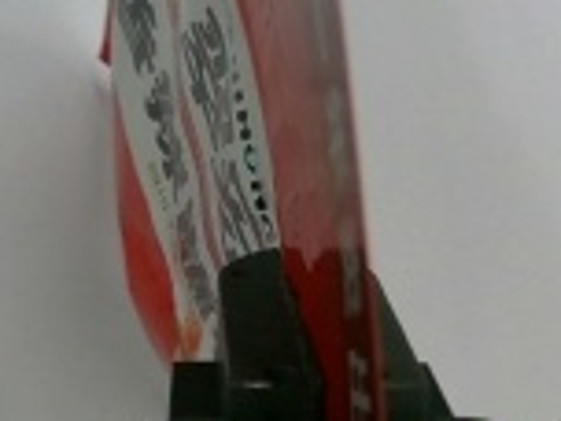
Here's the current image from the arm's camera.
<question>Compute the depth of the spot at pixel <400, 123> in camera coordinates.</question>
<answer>Close to 12 in.</answer>
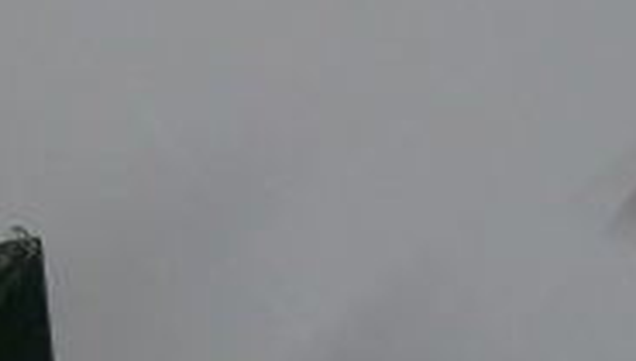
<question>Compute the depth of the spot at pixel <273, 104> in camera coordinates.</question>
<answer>Close to 9 in.</answer>
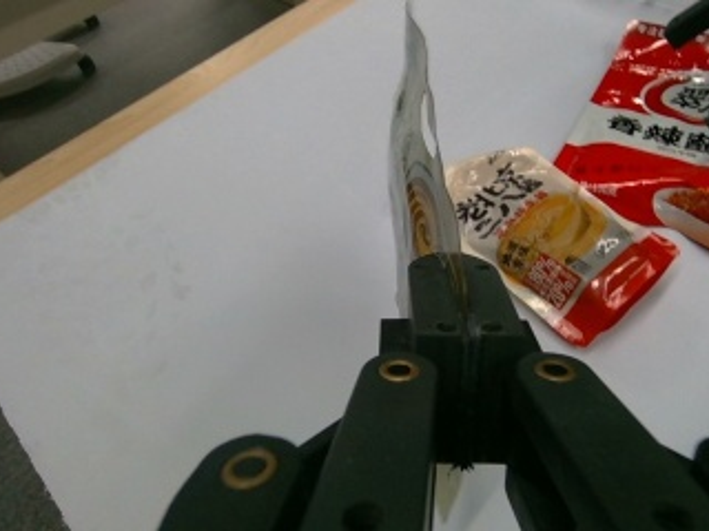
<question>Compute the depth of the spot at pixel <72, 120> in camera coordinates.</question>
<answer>Close to 63 in.</answer>
